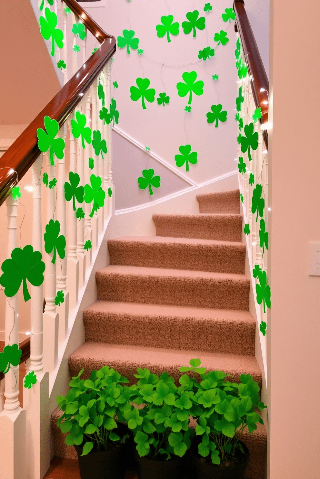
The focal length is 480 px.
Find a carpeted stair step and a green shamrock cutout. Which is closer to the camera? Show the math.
Carpeted stair step: at (173, 286), depth ≈ 248.9 cm
Green shamrock cutout: at (50, 139), depth ≈ 194.6 cm
Comparison: 194.6 < 248.9
Closer: green shamrock cutout
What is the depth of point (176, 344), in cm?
229.4
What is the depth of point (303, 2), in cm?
166.5
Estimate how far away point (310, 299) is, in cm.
169.0
